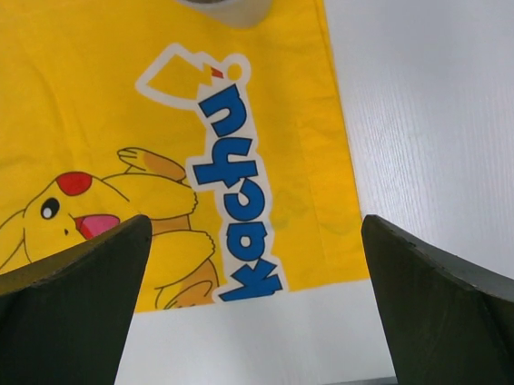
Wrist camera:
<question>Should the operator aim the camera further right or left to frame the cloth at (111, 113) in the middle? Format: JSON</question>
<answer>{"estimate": "left"}</answer>
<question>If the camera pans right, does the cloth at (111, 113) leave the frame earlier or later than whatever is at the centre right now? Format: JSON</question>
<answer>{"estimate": "earlier"}</answer>
